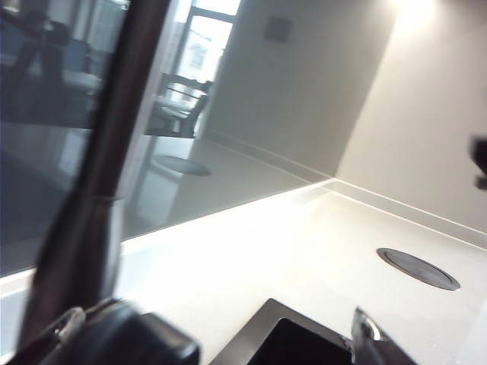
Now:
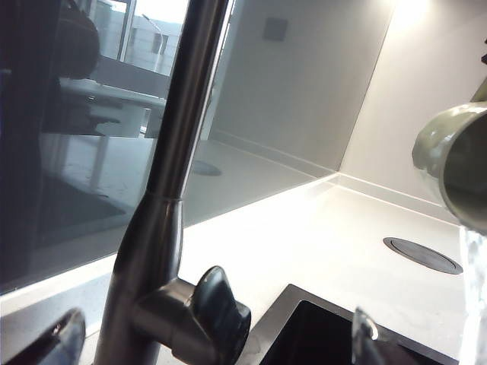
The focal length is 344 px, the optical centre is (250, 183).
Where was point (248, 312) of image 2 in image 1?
[194, 349]
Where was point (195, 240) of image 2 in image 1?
[166, 245]
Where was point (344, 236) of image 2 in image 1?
[336, 245]
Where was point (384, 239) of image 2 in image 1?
[378, 250]
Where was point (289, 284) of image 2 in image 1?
[269, 299]
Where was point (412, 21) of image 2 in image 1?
[418, 25]
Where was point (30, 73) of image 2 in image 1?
out of view
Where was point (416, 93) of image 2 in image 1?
[418, 99]
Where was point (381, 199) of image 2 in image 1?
[378, 208]
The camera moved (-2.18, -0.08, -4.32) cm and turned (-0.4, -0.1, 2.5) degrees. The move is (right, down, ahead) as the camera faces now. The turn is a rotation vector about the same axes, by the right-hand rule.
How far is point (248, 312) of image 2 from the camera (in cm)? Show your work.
In image 1: (194, 349)
Lens distortion: small
Without the rotation = (194, 349) rotated by (0.4, 0.1, -2.5) degrees = (202, 348)
Disparity in x = 202 - 248 = -46 px
Pixels from centre = 202 - 250 = -48 px
Depth = (focal length * move right - pixels from centre * move ahead) / disparity = (344 * (-2.18) - (-48) * (-4.32)) / (-46) = (-749.92 - 207.36) / (-46) = -957.28 / (-46) = 20.8 cm
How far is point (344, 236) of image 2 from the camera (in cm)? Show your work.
In image 1: (336, 245)
Lens distortion: small
Without the rotation = (336, 245) rotated by (0.4, 0.1, -2.5) degrees = (339, 239)
Disparity in x = 339 - 344 = -5 px, too small to triangulate
Depth: about 74.8 cm
